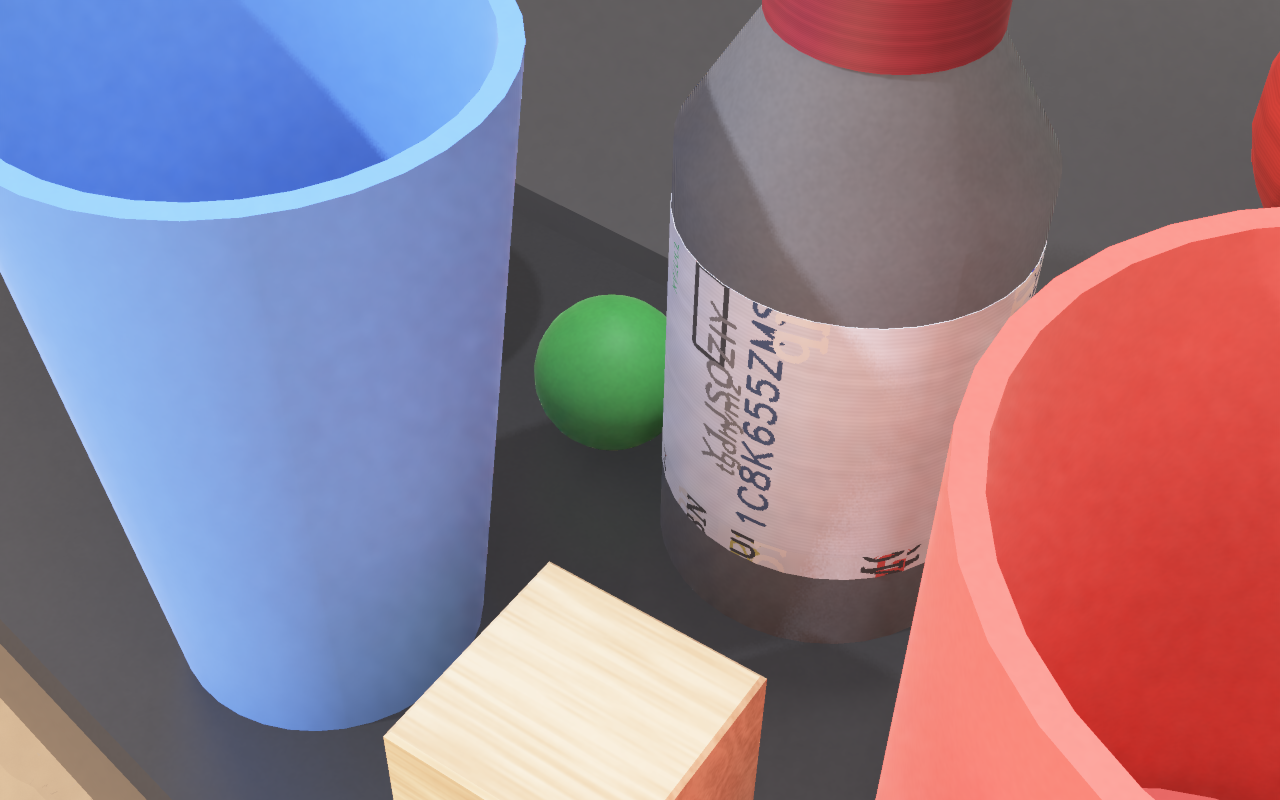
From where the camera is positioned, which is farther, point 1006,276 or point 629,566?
point 629,566

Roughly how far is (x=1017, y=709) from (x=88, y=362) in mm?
110

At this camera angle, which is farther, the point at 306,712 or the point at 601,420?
the point at 601,420

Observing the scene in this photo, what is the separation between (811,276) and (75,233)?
8.5cm

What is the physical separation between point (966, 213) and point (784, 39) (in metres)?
0.030

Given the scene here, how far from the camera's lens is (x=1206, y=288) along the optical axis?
157 mm

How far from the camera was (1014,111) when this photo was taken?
196 millimetres

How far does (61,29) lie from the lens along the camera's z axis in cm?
19.5

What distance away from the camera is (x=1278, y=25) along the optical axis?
0.362 m

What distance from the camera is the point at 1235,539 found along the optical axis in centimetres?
18.6

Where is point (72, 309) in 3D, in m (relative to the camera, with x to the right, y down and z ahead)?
(-0.060, -0.010, 0.170)

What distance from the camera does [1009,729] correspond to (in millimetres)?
117

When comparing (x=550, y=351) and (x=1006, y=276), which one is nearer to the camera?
(x=1006, y=276)

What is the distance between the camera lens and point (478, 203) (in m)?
0.176

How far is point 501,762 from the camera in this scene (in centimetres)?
18.8

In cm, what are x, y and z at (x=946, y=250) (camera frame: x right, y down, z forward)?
(3.7, -1.8, 19.3)

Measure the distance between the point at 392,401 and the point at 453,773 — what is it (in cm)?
4.4
